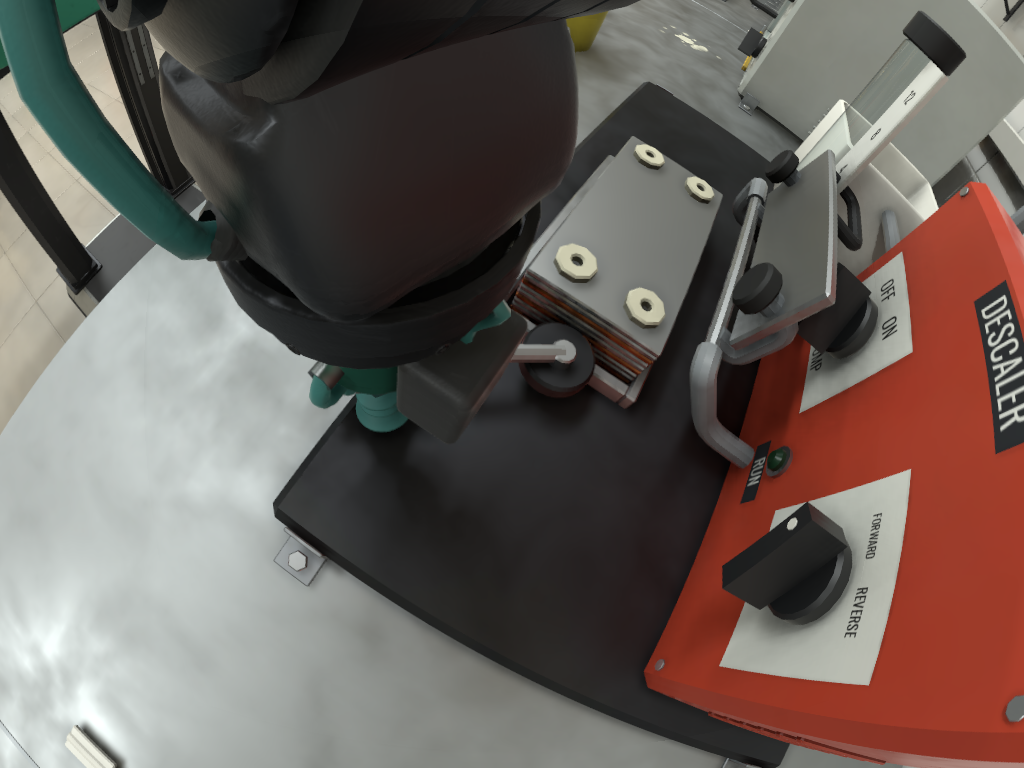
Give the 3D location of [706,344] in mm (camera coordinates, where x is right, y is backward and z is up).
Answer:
(84, -190, 17)

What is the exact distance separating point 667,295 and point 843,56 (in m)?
0.471

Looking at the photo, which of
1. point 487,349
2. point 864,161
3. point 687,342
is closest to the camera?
point 487,349

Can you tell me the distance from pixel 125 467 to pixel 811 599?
29.5 cm

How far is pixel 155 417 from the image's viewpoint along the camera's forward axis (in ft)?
0.632

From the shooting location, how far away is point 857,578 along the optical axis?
0.348 feet

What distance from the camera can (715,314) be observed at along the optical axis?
202mm

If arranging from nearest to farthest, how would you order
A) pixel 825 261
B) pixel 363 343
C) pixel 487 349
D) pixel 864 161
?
pixel 363 343
pixel 487 349
pixel 825 261
pixel 864 161

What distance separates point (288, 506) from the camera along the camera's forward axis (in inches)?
7.03

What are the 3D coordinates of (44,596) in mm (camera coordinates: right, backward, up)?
(-243, -138, -111)

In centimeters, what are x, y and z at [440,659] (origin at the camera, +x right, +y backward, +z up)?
(-3.2, -18.6, -12.5)

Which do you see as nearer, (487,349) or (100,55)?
(487,349)

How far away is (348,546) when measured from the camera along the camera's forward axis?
0.587ft

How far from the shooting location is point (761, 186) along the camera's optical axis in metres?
0.255

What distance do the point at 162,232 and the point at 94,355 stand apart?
0.246m

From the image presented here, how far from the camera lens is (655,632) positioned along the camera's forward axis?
0.193 meters

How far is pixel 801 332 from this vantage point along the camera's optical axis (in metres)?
0.183

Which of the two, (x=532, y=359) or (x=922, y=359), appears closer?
(x=922, y=359)

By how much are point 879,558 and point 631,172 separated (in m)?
0.236

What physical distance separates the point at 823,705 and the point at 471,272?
14.3 cm

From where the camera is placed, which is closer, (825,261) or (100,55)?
(825,261)

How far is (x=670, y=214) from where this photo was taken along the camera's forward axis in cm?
24.6

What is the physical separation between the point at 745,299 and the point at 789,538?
90 millimetres
